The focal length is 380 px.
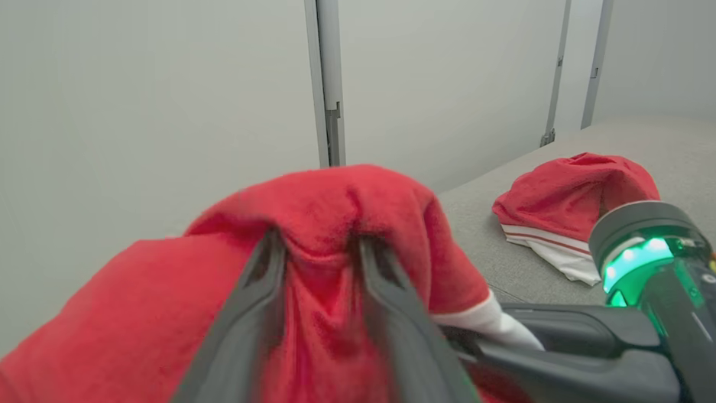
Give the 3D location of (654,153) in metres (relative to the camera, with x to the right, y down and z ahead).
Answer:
(0.592, -0.096, 0.763)

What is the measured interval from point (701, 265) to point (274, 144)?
2.125ft

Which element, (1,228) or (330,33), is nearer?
(1,228)

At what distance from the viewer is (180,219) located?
610mm

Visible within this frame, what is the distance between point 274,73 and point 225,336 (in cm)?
66.3

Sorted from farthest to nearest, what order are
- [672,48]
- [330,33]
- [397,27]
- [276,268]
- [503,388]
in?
[672,48] → [397,27] → [330,33] → [503,388] → [276,268]

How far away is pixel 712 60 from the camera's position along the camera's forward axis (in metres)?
1.122

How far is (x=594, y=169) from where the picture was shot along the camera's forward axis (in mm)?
442

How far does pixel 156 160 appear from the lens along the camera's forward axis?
22.09 inches

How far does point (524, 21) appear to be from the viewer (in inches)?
46.88

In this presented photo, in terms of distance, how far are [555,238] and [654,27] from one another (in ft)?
3.963

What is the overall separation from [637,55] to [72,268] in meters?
1.676

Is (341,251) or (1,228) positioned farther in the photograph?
(1,228)

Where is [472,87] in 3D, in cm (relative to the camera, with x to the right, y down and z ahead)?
(33.1, -33.0, 110.2)

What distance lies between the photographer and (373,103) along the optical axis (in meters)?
0.850

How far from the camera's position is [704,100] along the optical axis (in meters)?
1.172

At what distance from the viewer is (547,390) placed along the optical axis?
9.8cm

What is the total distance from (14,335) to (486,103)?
1.225m

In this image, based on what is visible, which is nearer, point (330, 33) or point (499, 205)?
point (499, 205)

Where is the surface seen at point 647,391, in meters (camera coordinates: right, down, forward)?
(0.074, 0.049, 0.096)

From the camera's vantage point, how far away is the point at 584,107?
58.70 inches

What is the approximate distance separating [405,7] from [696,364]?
0.867 metres

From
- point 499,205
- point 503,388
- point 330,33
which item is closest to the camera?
point 503,388
